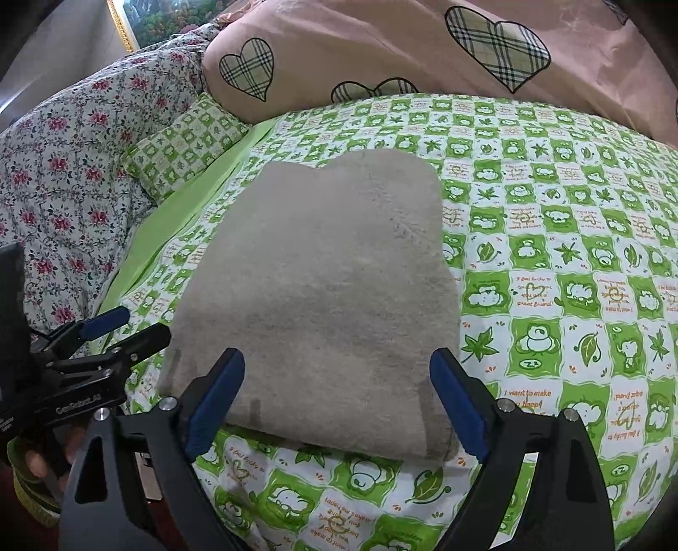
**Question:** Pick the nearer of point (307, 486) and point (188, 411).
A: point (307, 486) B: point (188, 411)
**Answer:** B

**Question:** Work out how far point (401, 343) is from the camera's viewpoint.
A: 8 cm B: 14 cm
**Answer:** B

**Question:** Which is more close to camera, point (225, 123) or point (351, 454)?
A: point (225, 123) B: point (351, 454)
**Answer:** B

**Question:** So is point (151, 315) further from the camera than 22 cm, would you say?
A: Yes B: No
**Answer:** A

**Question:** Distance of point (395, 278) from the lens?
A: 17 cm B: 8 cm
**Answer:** A

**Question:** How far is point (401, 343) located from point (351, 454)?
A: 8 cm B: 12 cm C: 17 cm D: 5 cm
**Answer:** A

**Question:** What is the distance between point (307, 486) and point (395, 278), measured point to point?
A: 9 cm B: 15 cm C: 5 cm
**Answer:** B

